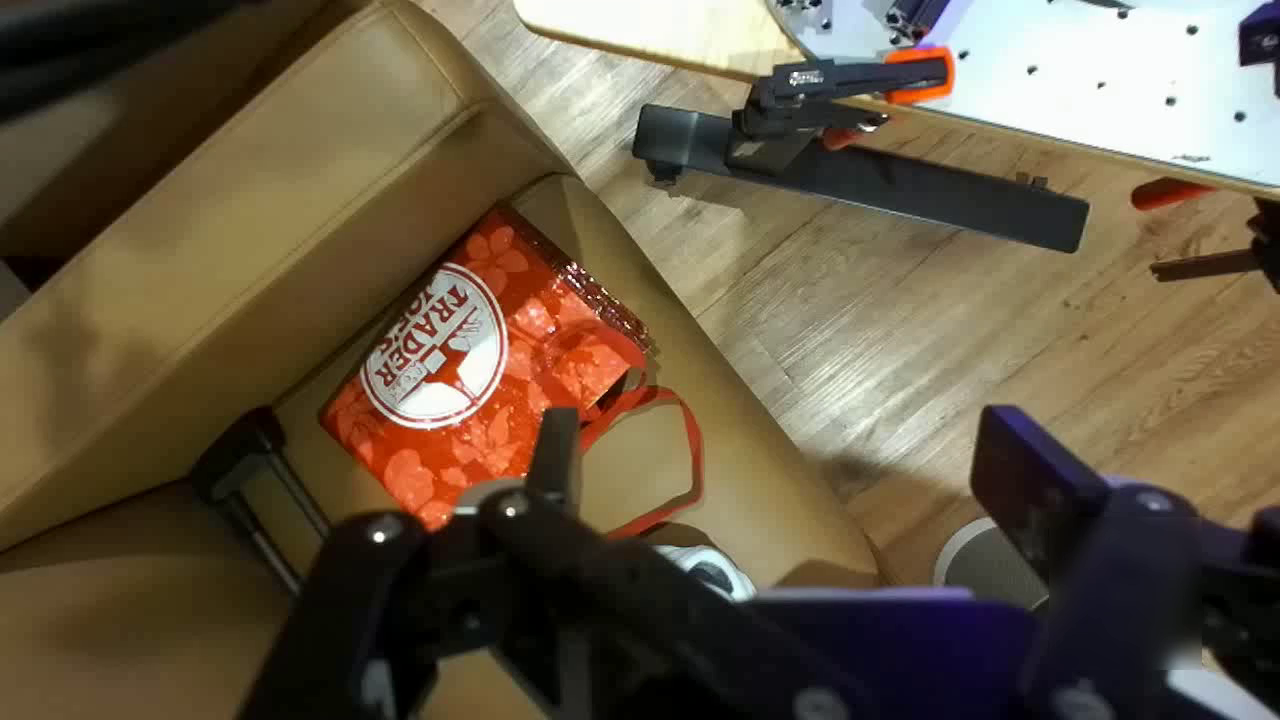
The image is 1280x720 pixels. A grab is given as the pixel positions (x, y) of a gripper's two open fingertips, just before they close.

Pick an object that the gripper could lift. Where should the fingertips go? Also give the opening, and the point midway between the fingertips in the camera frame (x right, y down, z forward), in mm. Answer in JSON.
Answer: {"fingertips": [[856, 121], [858, 33]], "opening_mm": 62, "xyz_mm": [153, -205, 528]}

